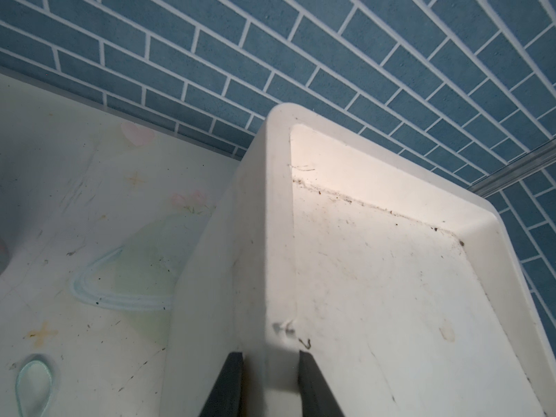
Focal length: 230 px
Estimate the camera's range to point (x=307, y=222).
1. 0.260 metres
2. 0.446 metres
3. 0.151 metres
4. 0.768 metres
3

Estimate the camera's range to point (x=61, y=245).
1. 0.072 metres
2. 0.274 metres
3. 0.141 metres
2

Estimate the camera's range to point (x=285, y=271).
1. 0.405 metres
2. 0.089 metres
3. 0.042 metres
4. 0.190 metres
2

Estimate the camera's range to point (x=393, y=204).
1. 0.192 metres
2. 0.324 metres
1

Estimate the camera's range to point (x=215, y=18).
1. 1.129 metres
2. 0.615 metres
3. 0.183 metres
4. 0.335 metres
4

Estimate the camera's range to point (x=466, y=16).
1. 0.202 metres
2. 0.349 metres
2

